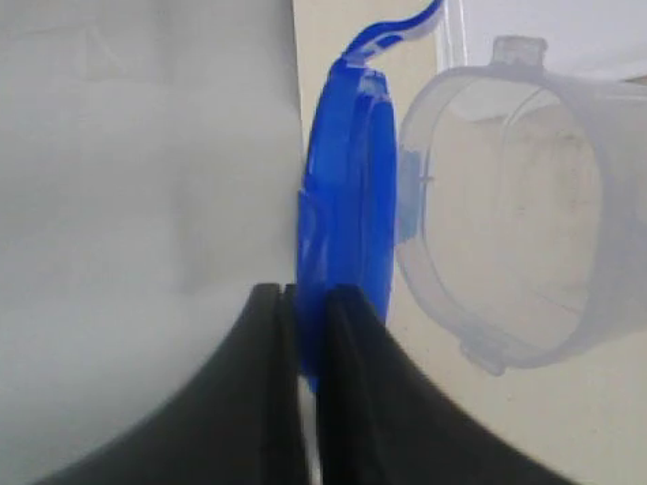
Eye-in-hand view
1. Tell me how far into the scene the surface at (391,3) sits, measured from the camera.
~18.2 inches
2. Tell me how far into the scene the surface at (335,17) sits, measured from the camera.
~20.7 inches
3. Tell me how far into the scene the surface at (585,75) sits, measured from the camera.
~13.0 inches
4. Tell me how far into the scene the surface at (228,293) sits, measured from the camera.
~22.9 inches
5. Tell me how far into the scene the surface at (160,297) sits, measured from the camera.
~21.7 inches
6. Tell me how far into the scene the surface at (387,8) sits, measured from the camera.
~18.3 inches
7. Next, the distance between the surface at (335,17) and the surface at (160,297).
~10.6 inches
